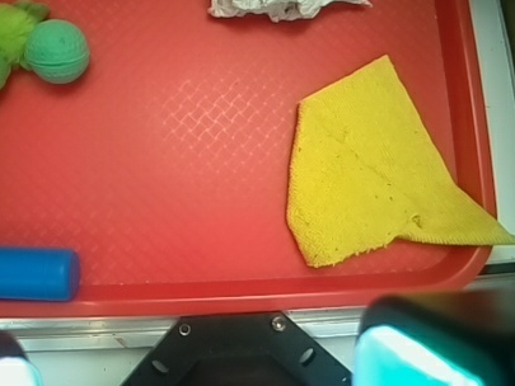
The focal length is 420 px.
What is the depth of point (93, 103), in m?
0.288
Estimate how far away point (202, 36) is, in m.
0.292
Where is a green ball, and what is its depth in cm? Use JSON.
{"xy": [57, 50], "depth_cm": 25.3}
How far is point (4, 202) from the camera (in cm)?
28.1
